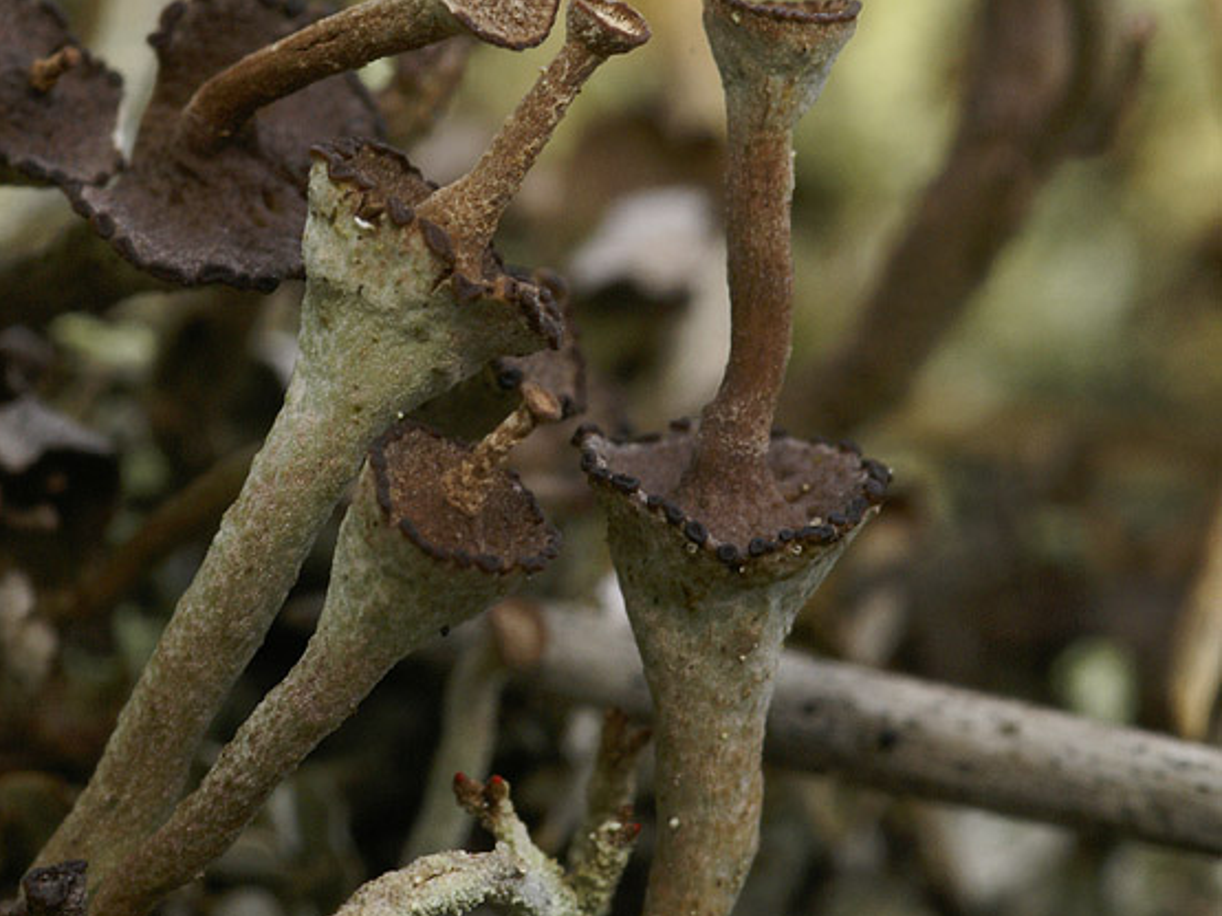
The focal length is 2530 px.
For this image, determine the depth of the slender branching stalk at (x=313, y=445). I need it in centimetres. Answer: 4.1
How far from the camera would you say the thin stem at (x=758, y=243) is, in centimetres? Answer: 4.2
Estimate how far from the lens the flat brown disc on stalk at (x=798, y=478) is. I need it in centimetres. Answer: 4.3
